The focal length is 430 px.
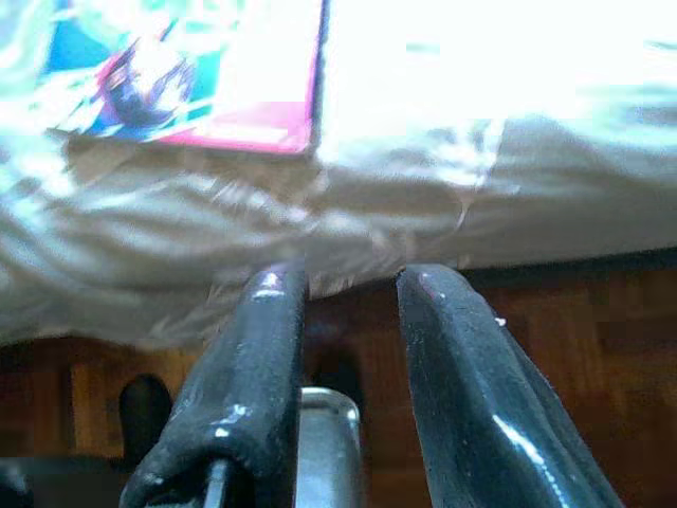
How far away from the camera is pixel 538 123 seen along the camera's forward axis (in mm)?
268

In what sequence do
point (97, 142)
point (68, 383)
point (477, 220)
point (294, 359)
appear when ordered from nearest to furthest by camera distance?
point (294, 359)
point (97, 142)
point (477, 220)
point (68, 383)

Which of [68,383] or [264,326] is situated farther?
[68,383]

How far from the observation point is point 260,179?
0.26 m

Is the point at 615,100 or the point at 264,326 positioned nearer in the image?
the point at 264,326

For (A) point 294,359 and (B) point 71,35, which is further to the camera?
(B) point 71,35

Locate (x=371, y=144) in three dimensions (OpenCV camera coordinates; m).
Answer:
(0.024, -0.065, 0.265)

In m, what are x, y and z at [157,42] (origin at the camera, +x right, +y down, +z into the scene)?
(-0.110, -0.129, 0.263)

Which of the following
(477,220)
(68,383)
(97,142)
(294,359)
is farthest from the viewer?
(68,383)

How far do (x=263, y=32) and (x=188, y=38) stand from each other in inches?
1.85

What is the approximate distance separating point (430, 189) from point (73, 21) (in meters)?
0.25

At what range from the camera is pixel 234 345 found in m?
0.06

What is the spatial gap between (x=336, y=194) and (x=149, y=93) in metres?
0.13

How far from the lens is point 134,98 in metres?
0.26

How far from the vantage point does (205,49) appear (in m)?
0.26

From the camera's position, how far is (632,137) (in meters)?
0.27

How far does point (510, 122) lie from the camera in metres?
0.27

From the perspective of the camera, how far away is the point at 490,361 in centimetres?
6.2

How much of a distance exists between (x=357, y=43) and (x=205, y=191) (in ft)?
0.44

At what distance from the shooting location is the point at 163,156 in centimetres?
25.8

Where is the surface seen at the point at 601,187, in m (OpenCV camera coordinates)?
(0.187, -0.042, 0.291)

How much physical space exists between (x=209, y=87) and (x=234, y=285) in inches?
5.38

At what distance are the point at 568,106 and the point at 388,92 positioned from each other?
0.12 m
